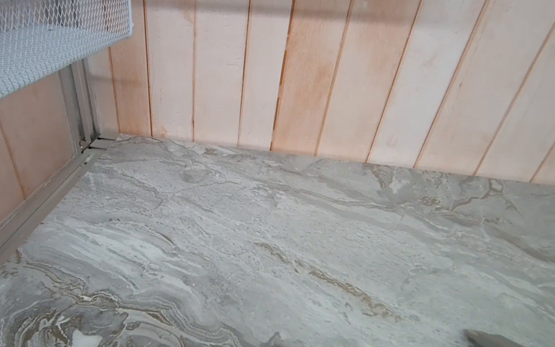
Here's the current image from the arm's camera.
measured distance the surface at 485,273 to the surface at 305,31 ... 309 millimetres
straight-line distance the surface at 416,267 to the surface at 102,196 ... 314 millimetres
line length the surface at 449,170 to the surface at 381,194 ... 165 millimetres
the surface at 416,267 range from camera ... 312 millimetres
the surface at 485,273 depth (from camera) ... 321 millimetres
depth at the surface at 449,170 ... 519 millimetres
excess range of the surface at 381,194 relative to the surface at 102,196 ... 87 millimetres
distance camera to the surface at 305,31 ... 438 millimetres
